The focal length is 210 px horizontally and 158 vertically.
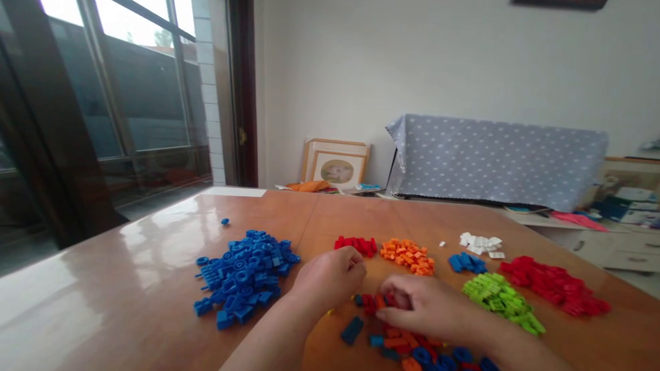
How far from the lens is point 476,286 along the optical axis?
0.378 m

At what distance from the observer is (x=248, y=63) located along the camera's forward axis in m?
1.213

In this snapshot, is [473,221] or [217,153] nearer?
[473,221]

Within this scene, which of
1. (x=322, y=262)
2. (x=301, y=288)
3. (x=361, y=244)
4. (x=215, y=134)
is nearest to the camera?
(x=301, y=288)

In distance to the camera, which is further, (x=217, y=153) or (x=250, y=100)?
(x=217, y=153)

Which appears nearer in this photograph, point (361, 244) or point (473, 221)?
point (361, 244)

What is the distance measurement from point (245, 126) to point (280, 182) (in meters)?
0.673

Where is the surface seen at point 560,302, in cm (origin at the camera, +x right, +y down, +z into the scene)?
(42.9, 28.9, 37.3)

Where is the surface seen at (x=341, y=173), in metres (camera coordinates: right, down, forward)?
(0.092, -0.121, 1.648)

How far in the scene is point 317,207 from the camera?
0.766 metres

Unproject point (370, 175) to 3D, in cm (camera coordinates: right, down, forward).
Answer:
(31.5, -9.7, 161.8)

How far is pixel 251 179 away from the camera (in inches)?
63.80

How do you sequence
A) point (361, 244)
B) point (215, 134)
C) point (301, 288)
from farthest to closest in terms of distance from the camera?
point (215, 134) > point (361, 244) > point (301, 288)

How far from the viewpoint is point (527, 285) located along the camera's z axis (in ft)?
1.354

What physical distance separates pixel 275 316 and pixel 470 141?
1.564m

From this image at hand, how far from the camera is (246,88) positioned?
1.247 meters

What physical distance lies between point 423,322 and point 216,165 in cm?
168.2

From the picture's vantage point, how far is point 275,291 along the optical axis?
363 mm

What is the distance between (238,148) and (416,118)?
1.153 m

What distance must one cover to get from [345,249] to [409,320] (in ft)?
0.435

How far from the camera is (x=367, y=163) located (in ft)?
5.361

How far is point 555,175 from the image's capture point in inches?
55.83

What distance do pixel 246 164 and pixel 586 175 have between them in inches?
93.86
